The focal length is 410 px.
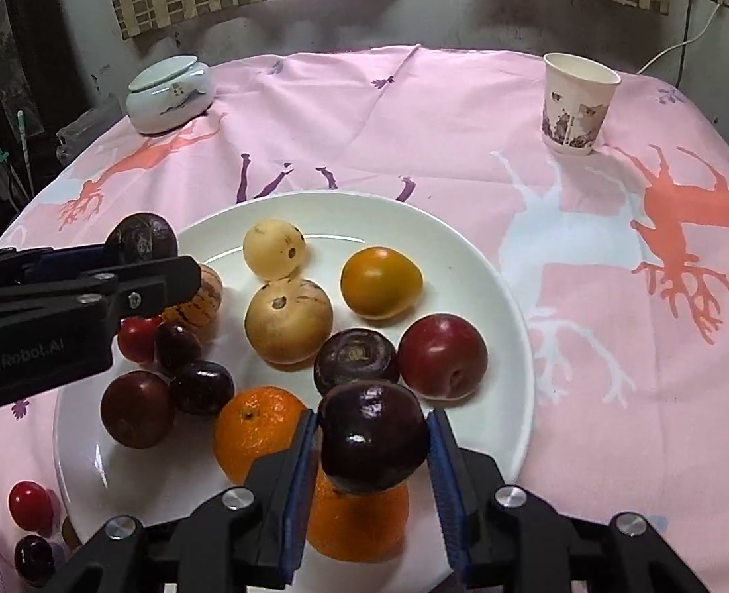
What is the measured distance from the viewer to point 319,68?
526 millimetres

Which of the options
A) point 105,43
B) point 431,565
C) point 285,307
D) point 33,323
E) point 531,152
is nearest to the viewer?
point 33,323

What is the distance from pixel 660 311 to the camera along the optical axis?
0.201m

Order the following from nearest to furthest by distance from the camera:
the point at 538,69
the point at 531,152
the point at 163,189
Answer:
the point at 531,152, the point at 163,189, the point at 538,69

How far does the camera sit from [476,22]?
0.839 m

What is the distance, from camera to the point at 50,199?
42.5 centimetres

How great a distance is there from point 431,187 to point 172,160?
28.9 centimetres

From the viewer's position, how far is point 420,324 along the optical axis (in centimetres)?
17.8

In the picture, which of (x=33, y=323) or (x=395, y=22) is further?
(x=395, y=22)

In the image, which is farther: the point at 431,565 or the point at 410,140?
the point at 410,140

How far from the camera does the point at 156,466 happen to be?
181mm

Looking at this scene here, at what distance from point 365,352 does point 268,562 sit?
0.130 meters

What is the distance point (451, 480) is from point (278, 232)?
0.186m

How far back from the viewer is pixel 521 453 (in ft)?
0.459

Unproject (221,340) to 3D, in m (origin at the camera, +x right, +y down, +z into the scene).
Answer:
(-0.085, 0.025, 0.230)

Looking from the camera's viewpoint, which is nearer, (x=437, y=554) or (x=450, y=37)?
(x=437, y=554)

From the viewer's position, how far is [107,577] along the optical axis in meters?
0.046

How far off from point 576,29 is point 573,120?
0.768m

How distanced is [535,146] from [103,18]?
5.102 feet

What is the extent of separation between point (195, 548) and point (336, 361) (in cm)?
13.2

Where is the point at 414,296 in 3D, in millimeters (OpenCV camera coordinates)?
(26, 0, 212)

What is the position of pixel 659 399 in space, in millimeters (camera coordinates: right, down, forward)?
(155, 52, 169)

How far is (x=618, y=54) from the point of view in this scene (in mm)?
753
